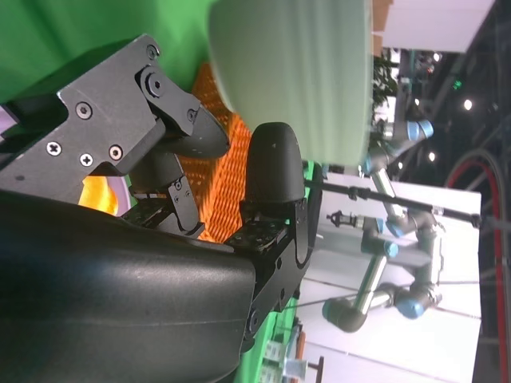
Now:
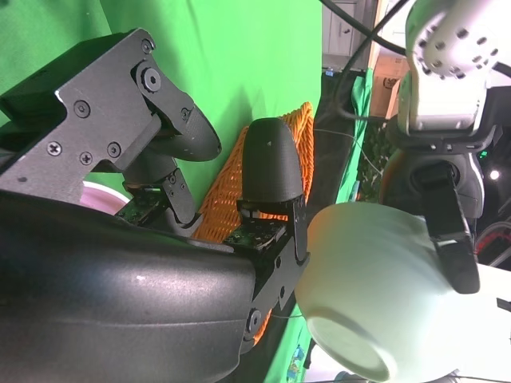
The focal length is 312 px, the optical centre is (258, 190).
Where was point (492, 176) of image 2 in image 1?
[466, 106]
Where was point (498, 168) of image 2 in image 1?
[472, 97]
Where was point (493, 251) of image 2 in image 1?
[466, 179]
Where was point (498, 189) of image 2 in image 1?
[471, 118]
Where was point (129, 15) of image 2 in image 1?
out of view
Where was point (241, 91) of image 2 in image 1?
[192, 23]
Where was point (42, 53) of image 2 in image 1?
out of view
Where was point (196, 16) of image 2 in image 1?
out of view
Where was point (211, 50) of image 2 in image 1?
out of view
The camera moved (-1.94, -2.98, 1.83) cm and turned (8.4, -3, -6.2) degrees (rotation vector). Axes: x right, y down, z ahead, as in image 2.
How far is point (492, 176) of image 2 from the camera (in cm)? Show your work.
Same point in image 1: (466, 106)
Lens distortion: small
With the camera's turn undone = (466, 106) rotated by (-8.4, 3, 6.2) degrees = (491, 175)
Shift in x = 491 - 492 = -1 px, too small to triangulate
Estimated depth ≈ 454.8 cm
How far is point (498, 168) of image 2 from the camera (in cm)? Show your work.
Same point in image 1: (472, 97)
Lens distortion: small
With the camera's turn undone = (472, 97) rotated by (-8.4, 3, 6.2) degrees = (497, 167)
Shift in x = 497 - 498 = -1 px, too small to triangulate
Estimated depth ≈ 448.1 cm
